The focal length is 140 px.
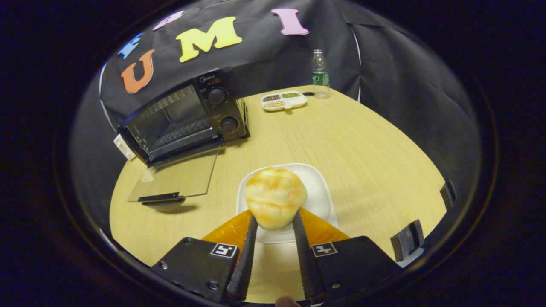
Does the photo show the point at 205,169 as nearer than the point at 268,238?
No

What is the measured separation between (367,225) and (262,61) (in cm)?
82.6

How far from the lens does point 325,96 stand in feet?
1.401

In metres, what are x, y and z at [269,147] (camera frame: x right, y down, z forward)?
(-0.010, -0.022, 0.295)

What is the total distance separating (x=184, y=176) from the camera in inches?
10.64

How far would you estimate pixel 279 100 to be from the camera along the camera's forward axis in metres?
0.443

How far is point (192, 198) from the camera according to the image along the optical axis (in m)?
0.225

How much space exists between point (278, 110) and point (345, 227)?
0.399m

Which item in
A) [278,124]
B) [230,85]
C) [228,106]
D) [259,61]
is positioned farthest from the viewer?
[259,61]

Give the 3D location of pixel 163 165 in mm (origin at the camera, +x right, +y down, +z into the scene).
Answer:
(-335, 29, 310)

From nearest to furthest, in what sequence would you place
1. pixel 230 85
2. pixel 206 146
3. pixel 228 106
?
pixel 230 85, pixel 228 106, pixel 206 146

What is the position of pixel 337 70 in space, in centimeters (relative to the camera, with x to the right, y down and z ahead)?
(39.0, -60.5, 61.6)

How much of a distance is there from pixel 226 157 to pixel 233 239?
0.783 ft

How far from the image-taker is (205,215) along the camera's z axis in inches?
7.73

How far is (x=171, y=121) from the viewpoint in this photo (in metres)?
0.412

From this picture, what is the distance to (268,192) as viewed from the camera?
12.9 cm

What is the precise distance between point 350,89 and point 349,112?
594mm

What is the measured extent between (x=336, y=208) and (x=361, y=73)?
0.973 meters

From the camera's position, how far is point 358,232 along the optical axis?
0.443ft

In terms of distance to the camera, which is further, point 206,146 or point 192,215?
point 206,146

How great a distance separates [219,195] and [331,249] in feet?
0.697

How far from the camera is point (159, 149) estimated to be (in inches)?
11.30
